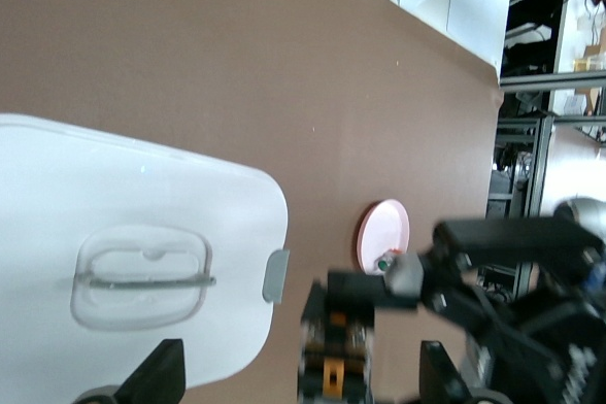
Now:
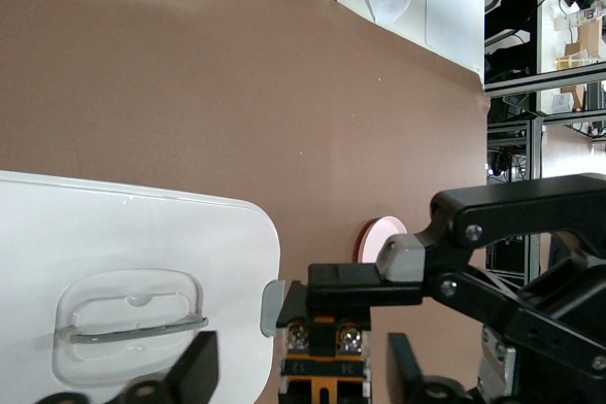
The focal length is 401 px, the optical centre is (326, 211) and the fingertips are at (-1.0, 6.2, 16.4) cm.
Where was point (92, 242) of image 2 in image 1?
[114, 195]
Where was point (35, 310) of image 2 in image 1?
[59, 254]
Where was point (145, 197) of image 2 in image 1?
[166, 157]
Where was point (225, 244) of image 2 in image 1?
[236, 210]
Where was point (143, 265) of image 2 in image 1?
[159, 222]
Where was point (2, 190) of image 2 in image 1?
[36, 136]
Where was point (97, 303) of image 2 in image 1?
[114, 253]
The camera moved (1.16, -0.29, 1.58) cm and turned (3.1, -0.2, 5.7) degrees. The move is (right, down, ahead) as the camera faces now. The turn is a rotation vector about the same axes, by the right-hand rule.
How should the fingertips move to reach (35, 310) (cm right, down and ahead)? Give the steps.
Match in image 1: (59, 254)
Lens distortion: small
Without the rotation = (59, 254) rotated by (-3.1, 0.2, -5.7) degrees = (65, 302)
Shift in x = 65 - 35 = 30 px
Pixels from centre = 65 - 326 = -261 px
Depth = (focal length * move right - pixels from centre * move ahead) / shift = (401 * 1.16 - (-261) * 1.58) / 30 = (465.16 - (-412.38)) / 30 = 877.54 / 30 = 29.3 cm
Right of the camera: about -21.6 cm
Down from the camera: about 7.3 cm
Offset = (right, down, depth) - fingertips = (-21.6, 7.3, 29.3) - (-1.0, 6.2, 16.4) = (-20.6, 1.1, 12.9) cm
Between the fingers? no
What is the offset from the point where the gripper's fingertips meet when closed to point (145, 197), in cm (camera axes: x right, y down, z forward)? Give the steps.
Match in image 1: (166, 157)
Lens distortion: small
Without the rotation = (166, 157) rotated by (-3.1, 0.2, -5.7) degrees = (165, 195)
Shift in x = 165 - 145 = 20 px
Pixels from centre = 165 - 326 = -161 px
Depth = (focal length * move right - pixels from centre * move ahead) / shift = (401 * 1.16 - (-161) * 1.58) / 20 = (465.16 - (-254.38)) / 20 = 719.54 / 20 = 36.0 cm
Right of the camera: about -16.4 cm
Down from the camera: about -1.3 cm
Offset = (right, down, depth) - fingertips = (-16.4, -1.3, 36.0) - (-1.0, 6.2, 16.4) = (-15.4, -7.5, 19.6) cm
Between the fingers? no
